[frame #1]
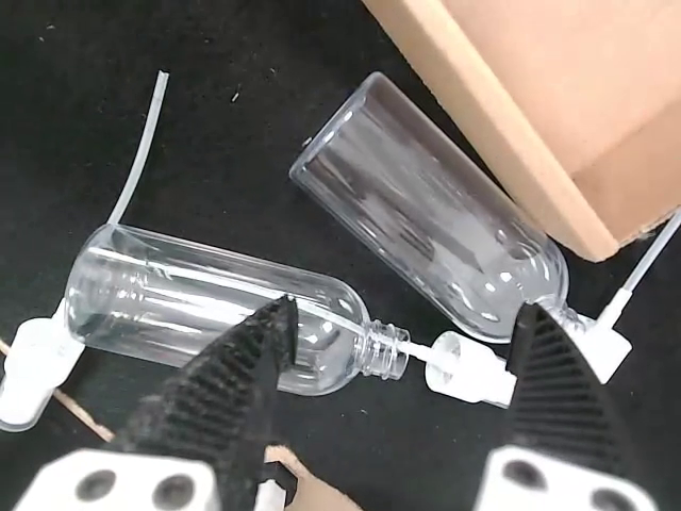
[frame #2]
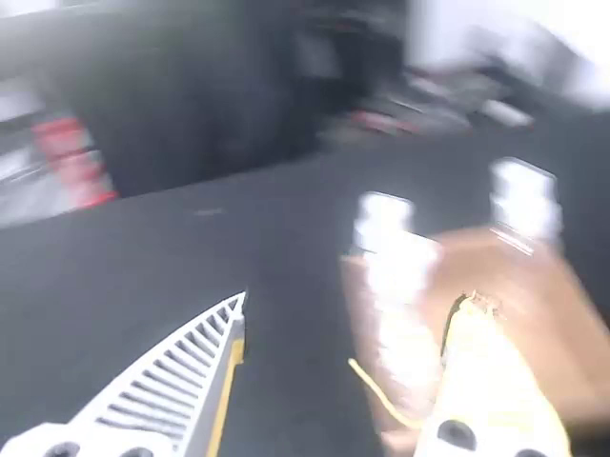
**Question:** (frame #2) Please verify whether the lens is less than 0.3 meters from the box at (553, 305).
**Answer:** No.

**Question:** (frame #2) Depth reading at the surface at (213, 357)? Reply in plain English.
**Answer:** By my estimate, the surface at (213, 357) is 0.101 meters from the camera.

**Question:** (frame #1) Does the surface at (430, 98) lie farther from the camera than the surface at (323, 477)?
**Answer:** No.

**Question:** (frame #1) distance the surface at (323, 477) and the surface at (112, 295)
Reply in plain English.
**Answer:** Measured in 3D, the distance from the surface at (323, 477) to the surface at (112, 295) is 0.123 meters.

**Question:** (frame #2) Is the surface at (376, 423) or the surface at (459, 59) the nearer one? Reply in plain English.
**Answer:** The surface at (376, 423) and the surface at (459, 59) differ in depth, and the closer of them is the surface at (376, 423).

